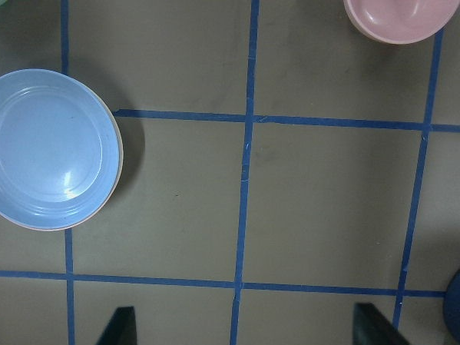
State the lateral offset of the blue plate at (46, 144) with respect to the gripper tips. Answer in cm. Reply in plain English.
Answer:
For the fingers to line up with the blue plate at (46, 144), the hand should shift 24.3 cm to the left.
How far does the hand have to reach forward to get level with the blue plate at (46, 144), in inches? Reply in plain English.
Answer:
Ignoring sideways offset, the blue plate at (46, 144) is ahead of the fingertips along the approach axis by 13.0 in.
